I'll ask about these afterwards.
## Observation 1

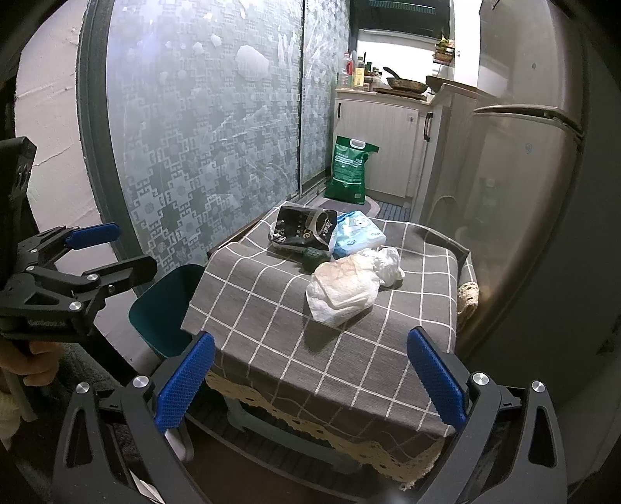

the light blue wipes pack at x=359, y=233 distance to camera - 29.9 centimetres
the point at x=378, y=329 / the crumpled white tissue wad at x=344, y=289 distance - 4.7 centimetres
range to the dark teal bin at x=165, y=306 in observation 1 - 50.2 centimetres
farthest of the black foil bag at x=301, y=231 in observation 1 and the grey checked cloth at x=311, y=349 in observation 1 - the black foil bag
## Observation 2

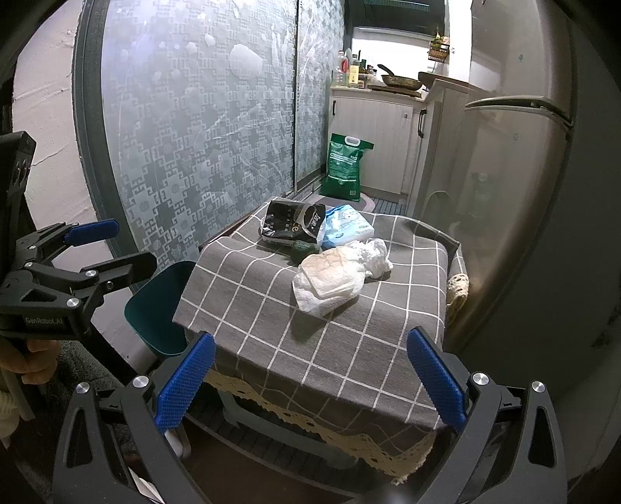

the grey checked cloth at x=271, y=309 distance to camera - 22.0 centimetres
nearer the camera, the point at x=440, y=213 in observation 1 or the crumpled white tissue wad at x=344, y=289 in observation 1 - the crumpled white tissue wad at x=344, y=289 in observation 1
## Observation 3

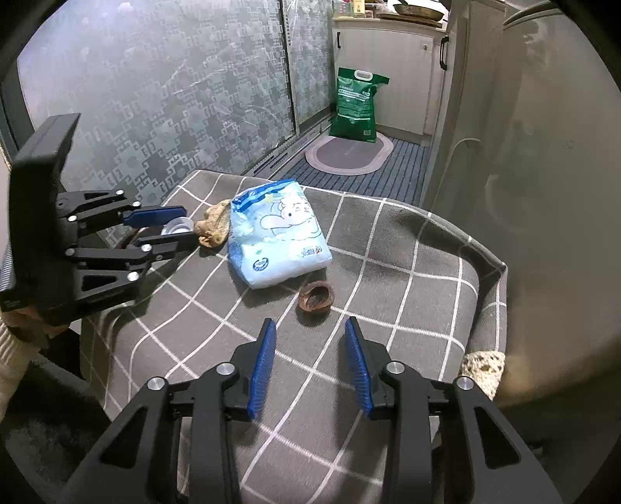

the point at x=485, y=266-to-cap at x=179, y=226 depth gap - 5.9 centimetres
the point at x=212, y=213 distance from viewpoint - 17.9 centimetres
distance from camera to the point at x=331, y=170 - 101.6 centimetres
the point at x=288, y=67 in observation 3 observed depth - 73.8 centimetres
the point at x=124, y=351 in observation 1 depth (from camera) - 43.9 centimetres
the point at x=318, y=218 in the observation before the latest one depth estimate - 28.7 centimetres
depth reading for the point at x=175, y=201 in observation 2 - 57.8 centimetres
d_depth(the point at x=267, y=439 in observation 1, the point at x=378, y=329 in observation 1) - 25.8 centimetres
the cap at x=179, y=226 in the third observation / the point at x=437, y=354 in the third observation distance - 21.8 centimetres
